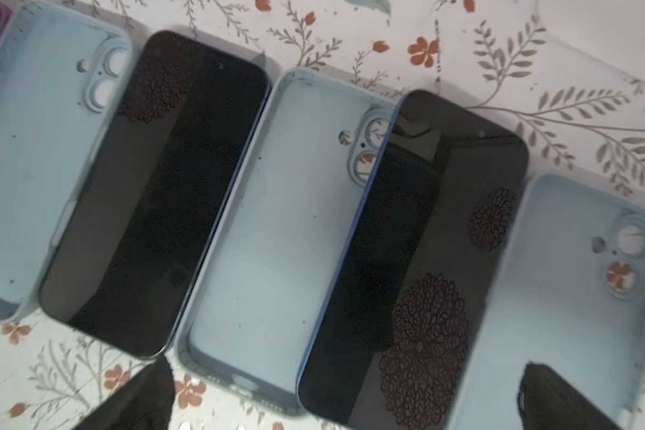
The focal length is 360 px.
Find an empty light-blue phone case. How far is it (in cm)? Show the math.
Position in the image: (563, 330)
Opposite edges: (479, 329), (641, 384)
Size in pixels = √((641 − 479)² + (384 − 329)²) = 171 px
True size ≈ 7.9 cm
Distance = focal length × true size / size in pixels = 360 × 7.9 / 171 = 16.6 cm
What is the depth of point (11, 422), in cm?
17.8
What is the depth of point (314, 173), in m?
0.191
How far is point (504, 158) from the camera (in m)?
0.179
